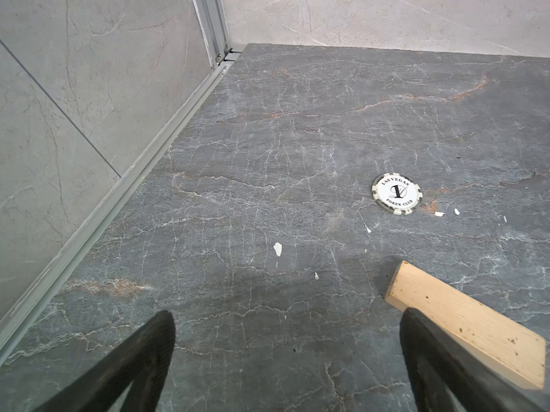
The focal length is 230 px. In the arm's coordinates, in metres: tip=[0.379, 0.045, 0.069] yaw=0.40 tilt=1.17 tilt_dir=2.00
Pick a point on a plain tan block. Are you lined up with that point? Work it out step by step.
Plain tan block: at (504, 345)
Going straight down, the gripper lands at: (291, 353)
Offset right in the image ≈ 0.116 m
Offset up in the image ≈ -0.001 m
Image right, in the arm's axes = (cos(yaw), sin(yaw)) = (cos(0.40), sin(0.40)) = (0.921, 0.389)
Image up, in the arm's axes = (-sin(yaw), cos(yaw)) = (-0.389, 0.921)
Move = offset right × image right + offset up × image up = 0.116 × (0.921, 0.389) + (-0.001) × (-0.389, 0.921) = (0.107, 0.044) m
Goal = tip + move = (0.379, 0.045) + (0.107, 0.044) = (0.486, 0.089) m
Distance to move = √(0.107² + 0.044²) = 0.116 m
Lined up (within 0.02 m)? 0.116 ≥ 0.02, so no
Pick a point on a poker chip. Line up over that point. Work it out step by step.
Poker chip: at (396, 192)
Going straight down, the gripper lands at: (291, 353)
Offset right in the image ≈ 0.092 m
Offset up in the image ≈ 0.104 m
Image right, in the arm's axes = (cos(yaw), sin(yaw)) = (cos(0.40), sin(0.40)) = (0.921, 0.389)
Image up, in the arm's axes = (-sin(yaw), cos(yaw)) = (-0.389, 0.921)
Move = offset right × image right + offset up × image up = 0.092 × (0.921, 0.389) + 0.104 × (-0.389, 0.921) = (0.044, 0.132) m
Goal = tip + move = (0.379, 0.045) + (0.044, 0.132) = (0.423, 0.177) m
Distance to move = √(0.044² + 0.132²) = 0.139 m
Lined up before the move (within 0.02 m)? 0.139 ≥ 0.02, so no
